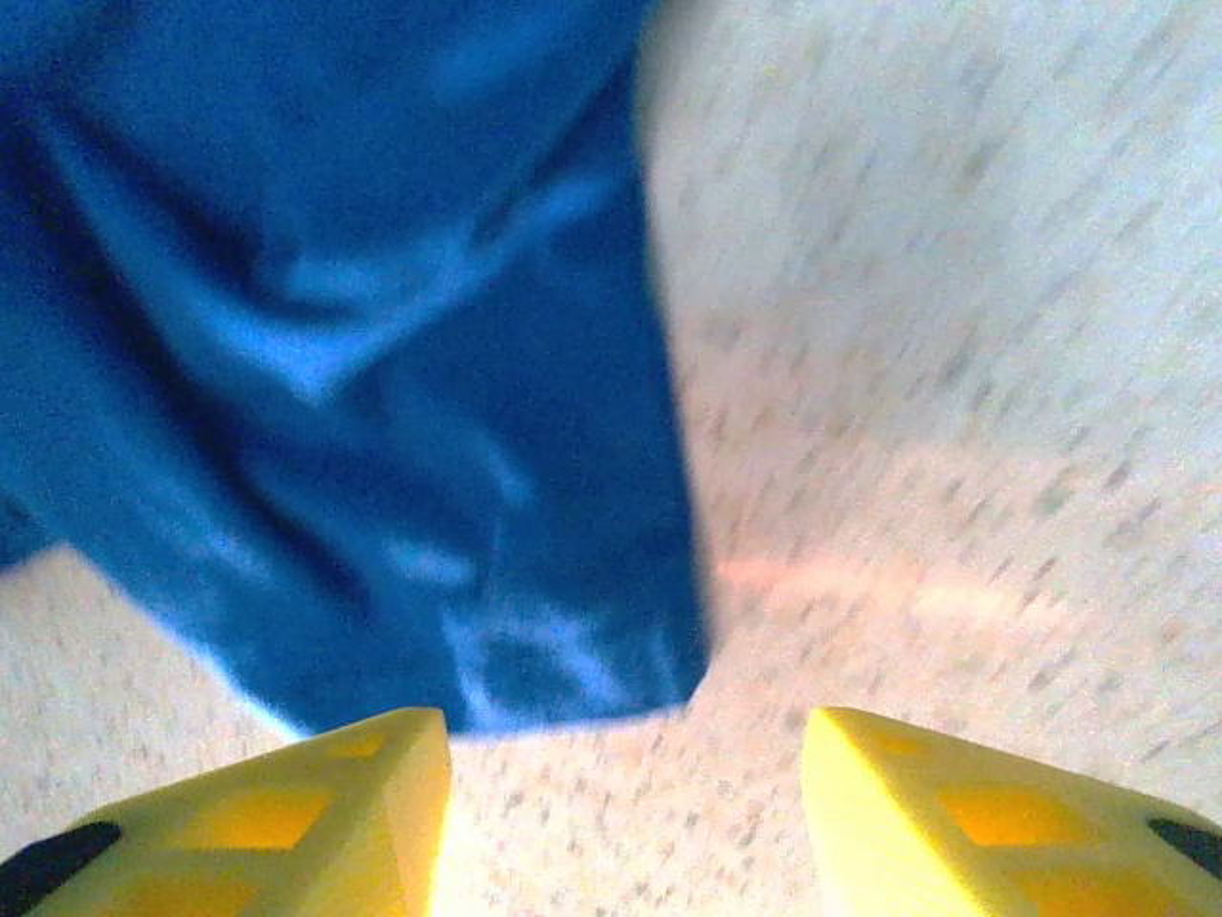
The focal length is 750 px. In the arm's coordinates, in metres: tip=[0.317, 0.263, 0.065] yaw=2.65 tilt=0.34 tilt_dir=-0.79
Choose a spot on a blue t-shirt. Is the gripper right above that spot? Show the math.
Blue t-shirt: pixel (421, 421)
Spot straight below the gripper: (716, 553)
Gap right in the image ≈ -0.057 m
Gap up in the image ≈ 0.023 m
Image right, in the arm's axes = (cos(yaw), sin(yaw)) = (cos(2.65), sin(2.65)) = (-0.882, 0.472)
Image up, in the arm's axes = (-sin(yaw), cos(yaw)) = (-0.472, -0.882)
Move = gap right × image right + gap up × image up = -0.057 × (-0.882, 0.472) + 0.023 × (-0.472, -0.882) = (0.039, -0.047) m
Goal = tip + move = (0.317, 0.263) + (0.039, -0.047) = (0.356, 0.216) m
Distance to move = √(0.039² + (-0.047)²) = 0.061 m
Lined up (within 0.02 m)? 0.061 ≥ 0.02, so no
